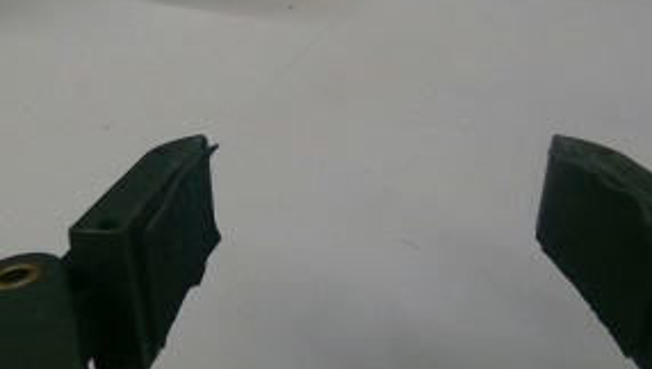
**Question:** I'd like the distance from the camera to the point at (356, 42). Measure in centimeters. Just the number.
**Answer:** 26.7

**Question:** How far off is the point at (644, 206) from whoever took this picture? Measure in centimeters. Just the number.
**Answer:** 7.5

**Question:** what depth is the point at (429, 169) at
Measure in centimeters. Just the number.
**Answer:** 19.1

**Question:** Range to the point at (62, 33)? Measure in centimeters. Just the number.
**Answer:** 33.0

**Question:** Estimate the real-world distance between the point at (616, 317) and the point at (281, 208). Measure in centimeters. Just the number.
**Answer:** 12.3

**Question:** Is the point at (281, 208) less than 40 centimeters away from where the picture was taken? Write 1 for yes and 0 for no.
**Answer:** 1

